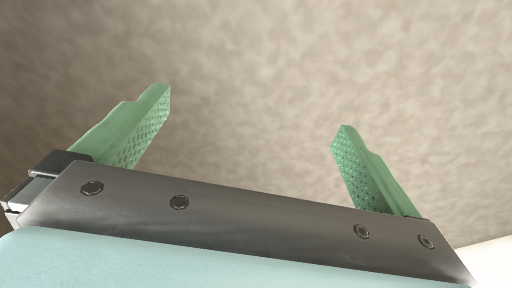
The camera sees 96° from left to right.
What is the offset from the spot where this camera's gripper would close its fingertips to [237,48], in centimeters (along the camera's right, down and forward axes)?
(-5.3, -25.3, 50.0)

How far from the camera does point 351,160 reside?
0.436 feet

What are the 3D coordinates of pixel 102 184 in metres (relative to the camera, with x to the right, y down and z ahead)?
(-0.038, 0.010, 0.057)

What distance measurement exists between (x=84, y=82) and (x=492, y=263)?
187.2cm

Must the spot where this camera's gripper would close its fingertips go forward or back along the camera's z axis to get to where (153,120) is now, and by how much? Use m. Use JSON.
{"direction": "back", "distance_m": 0.033}

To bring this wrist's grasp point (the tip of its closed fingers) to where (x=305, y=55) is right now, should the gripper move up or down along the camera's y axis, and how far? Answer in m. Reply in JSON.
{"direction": "up", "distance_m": 0.237}

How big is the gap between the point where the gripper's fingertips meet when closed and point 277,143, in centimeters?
69.1

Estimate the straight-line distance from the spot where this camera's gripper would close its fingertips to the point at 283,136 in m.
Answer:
0.676

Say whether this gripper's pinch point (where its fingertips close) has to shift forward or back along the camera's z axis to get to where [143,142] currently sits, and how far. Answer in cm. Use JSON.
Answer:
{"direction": "back", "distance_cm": 4.1}

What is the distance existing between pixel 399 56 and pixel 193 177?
81.8cm

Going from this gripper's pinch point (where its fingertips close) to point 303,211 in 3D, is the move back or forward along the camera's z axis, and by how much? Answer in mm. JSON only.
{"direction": "back", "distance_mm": 86}

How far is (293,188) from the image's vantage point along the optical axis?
38.21 inches

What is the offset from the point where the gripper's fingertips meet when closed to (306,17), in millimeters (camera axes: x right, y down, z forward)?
(132, -315, 454)

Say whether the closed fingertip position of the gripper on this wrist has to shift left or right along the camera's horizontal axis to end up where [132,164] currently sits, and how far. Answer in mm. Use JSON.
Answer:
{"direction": "left", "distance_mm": 55}

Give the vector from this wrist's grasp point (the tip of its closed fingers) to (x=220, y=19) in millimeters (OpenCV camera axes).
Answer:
(-94, -313, 458)

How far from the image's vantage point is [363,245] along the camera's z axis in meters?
0.061

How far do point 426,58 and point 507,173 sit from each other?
670 millimetres

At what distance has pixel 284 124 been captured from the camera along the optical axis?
2.600 ft

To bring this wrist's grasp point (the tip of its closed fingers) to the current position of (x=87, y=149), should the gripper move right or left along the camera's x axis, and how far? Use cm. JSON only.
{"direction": "left", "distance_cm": 6.0}

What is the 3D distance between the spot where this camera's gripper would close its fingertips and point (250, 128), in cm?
65.2
